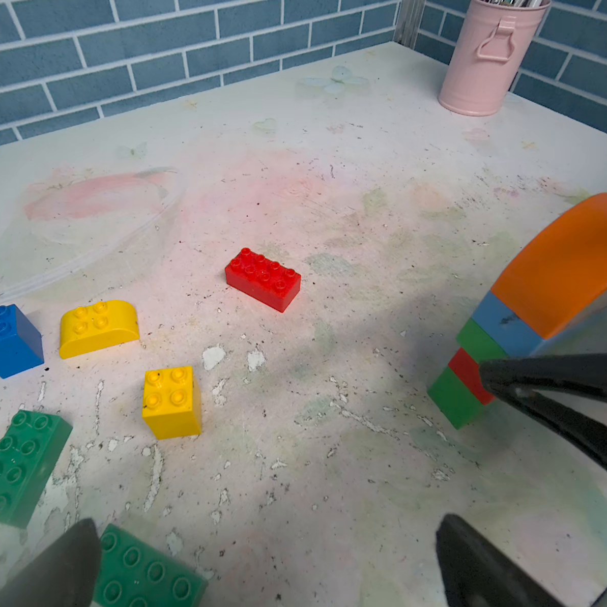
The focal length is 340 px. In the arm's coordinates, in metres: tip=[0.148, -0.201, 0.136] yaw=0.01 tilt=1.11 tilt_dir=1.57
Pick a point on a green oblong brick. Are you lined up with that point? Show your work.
Green oblong brick: pixel (150, 576)
Spot straight below the gripper: (263, 562)
Error right in the picture ≈ -0.060 m
Error up in the picture ≈ -0.007 m
Picture right, in the arm's axes = (cos(yaw), sin(yaw)) = (cos(0.01), sin(0.01)) = (1.000, 0.010)
Picture up, in the arm's axes = (-sin(yaw), cos(yaw)) = (-0.010, 1.000)
Move = error right · picture right + error up · picture up = -0.060 · (1.000, 0.010) + (-0.007) · (-0.010, 1.000) = (-0.060, -0.008) m
New position = tip + move = (0.148, -0.201) + (-0.060, -0.008) = (0.088, -0.209) m
Length of the move = √((-0.060)² + (-0.008)²) = 0.061 m
Lined up (within 0.02 m)? 0.061 ≥ 0.02, so no
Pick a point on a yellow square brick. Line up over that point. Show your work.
Yellow square brick: pixel (171, 402)
Spot straight below the gripper: (263, 562)
Error right in the picture ≈ -0.059 m
Error up in the picture ≈ 0.079 m
Picture right, in the arm's axes = (cos(yaw), sin(yaw)) = (cos(0.01), sin(0.01)) = (1.000, 0.010)
Picture up, in the arm's axes = (-sin(yaw), cos(yaw)) = (-0.010, 1.000)
Move = error right · picture right + error up · picture up = -0.059 · (1.000, 0.010) + 0.079 · (-0.010, 1.000) = (-0.060, 0.078) m
New position = tip + move = (0.148, -0.201) + (-0.060, 0.078) = (0.088, -0.123) m
Length of the move = √((-0.060)² + 0.078²) = 0.098 m
Already lined up (within 0.02 m)? 0.098 ≥ 0.02, so no
